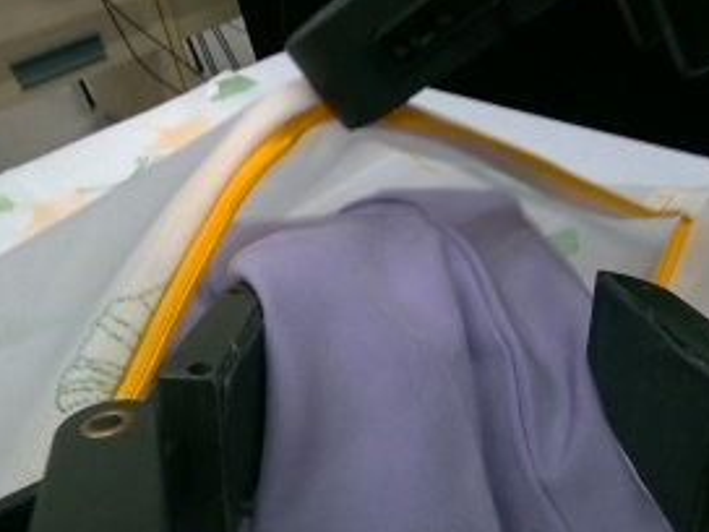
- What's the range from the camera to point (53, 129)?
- 185.8 centimeters
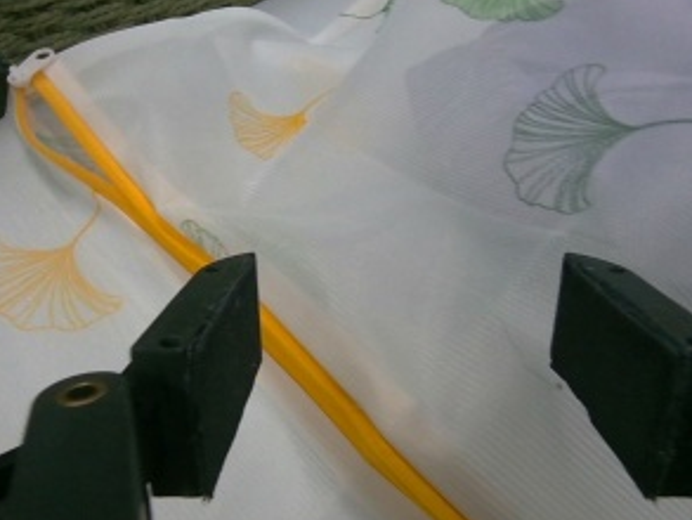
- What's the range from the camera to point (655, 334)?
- 7.0 centimeters
